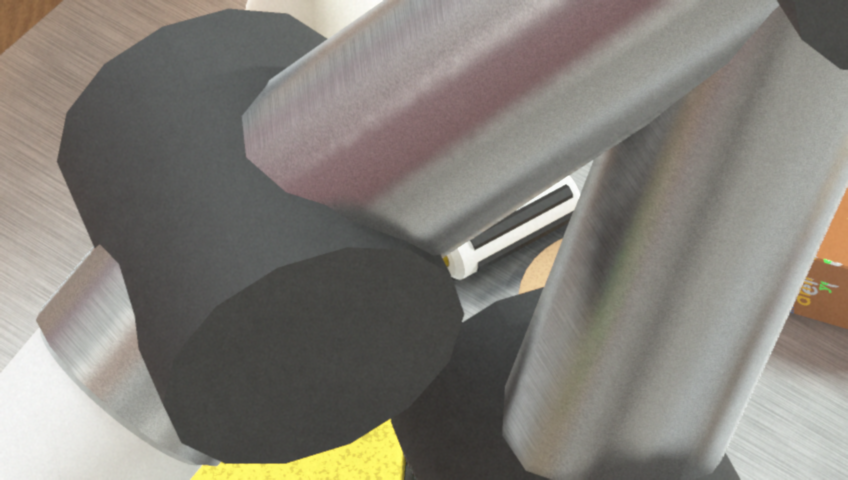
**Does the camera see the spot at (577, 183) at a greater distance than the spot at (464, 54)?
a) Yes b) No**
a)

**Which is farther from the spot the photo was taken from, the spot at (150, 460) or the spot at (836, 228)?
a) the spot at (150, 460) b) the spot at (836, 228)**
b)

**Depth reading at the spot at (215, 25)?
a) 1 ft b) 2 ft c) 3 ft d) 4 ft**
d)

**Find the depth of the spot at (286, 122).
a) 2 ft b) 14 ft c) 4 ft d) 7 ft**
c)

